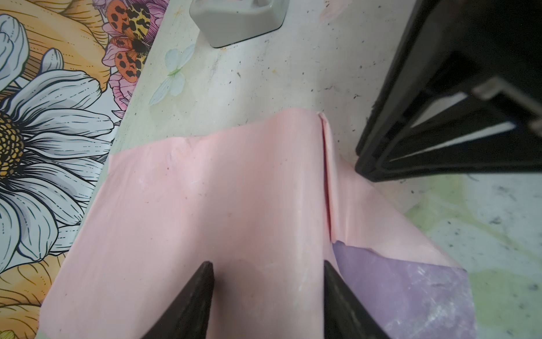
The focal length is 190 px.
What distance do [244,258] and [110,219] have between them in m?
0.125

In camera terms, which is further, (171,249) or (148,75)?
(148,75)

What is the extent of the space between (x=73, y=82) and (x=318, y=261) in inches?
18.33

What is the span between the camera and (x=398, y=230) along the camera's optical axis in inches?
5.10

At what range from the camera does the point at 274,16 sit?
0.708 feet

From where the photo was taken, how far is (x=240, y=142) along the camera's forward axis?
10.8 cm

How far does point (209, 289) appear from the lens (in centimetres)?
8.8

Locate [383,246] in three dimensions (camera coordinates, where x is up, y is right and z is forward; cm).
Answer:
(-4.7, 7.3, 13.1)

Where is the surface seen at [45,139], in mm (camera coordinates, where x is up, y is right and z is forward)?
(45, -364, 303)

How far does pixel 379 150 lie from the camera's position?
0.312 ft

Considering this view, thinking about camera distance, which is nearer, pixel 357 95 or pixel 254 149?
pixel 254 149

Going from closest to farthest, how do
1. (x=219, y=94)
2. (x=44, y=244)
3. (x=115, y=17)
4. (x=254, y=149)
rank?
(x=254, y=149) < (x=219, y=94) < (x=44, y=244) < (x=115, y=17)

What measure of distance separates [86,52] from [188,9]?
19.3 centimetres

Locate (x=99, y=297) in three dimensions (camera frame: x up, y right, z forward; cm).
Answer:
(-7.6, -11.0, 12.5)

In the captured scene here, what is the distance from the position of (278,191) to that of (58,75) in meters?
0.440

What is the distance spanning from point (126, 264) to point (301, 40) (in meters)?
0.240

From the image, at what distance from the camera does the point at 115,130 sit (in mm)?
384

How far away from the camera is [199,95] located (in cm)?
26.5

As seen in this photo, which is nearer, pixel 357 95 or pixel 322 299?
pixel 322 299

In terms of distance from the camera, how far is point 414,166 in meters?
0.094

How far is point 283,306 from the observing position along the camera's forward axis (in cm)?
7.6

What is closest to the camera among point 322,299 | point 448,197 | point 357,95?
point 322,299

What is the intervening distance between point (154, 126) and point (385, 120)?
316mm
